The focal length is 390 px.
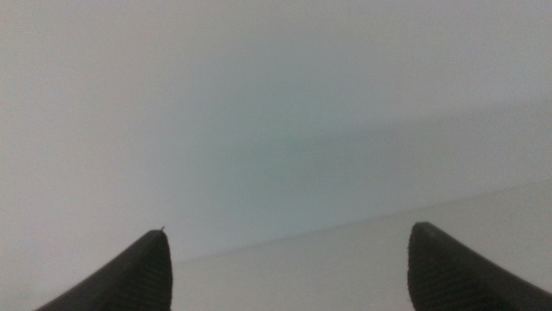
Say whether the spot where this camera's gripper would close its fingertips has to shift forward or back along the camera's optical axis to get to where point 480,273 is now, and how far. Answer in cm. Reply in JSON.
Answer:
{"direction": "back", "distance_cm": 3.3}

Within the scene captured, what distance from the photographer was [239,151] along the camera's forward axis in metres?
0.595

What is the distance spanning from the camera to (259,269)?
23.77 inches

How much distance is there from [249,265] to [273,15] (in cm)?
37.4

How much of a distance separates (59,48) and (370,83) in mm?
431

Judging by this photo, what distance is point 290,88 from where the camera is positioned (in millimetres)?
578

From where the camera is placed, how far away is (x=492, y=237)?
0.620 metres

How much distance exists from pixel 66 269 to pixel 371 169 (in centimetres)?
50.3

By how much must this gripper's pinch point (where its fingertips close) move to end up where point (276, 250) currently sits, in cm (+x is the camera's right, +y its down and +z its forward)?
(-1.0, 12.6, 52.7)

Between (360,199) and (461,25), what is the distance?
1.052 feet

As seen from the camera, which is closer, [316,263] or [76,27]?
[76,27]

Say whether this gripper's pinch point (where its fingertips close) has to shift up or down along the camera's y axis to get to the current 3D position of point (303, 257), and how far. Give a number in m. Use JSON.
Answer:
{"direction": "down", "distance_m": 0.131}

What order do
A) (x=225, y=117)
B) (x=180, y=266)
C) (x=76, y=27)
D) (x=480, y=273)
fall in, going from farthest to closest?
(x=180, y=266) > (x=225, y=117) > (x=76, y=27) > (x=480, y=273)

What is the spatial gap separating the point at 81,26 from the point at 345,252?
490mm

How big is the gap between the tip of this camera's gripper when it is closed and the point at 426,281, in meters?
0.038

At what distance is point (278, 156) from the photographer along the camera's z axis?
0.613 m

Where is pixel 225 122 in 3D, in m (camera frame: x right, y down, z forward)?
(-0.080, -0.052, 0.573)

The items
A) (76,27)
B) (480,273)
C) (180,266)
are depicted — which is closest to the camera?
(480,273)

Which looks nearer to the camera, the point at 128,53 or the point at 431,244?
the point at 431,244

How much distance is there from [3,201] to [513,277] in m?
0.621

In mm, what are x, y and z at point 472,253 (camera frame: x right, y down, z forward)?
(46, 23, 94)

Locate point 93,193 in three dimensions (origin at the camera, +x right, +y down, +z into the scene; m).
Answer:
(-0.267, 0.051, 0.560)

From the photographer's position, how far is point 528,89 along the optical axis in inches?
26.85

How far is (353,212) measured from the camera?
2.253ft

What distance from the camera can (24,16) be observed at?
46.8 cm

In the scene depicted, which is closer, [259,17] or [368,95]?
[259,17]

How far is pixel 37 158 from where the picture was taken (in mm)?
526
